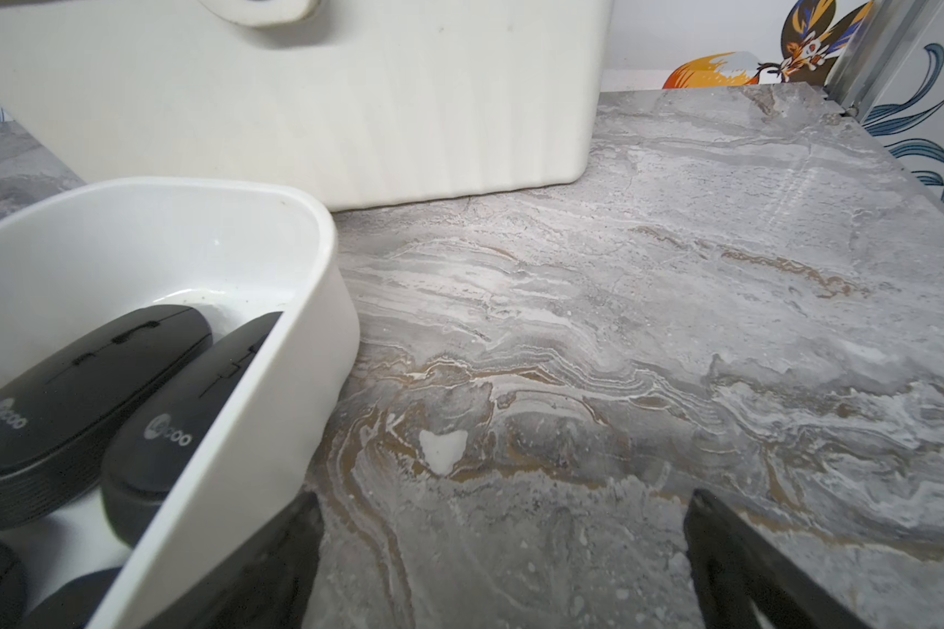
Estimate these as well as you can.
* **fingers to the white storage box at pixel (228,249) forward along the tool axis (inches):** 4.7
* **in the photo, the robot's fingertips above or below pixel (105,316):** below
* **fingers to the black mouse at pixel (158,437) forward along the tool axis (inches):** 1.2
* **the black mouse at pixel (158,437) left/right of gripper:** left
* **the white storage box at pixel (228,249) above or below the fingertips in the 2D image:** above
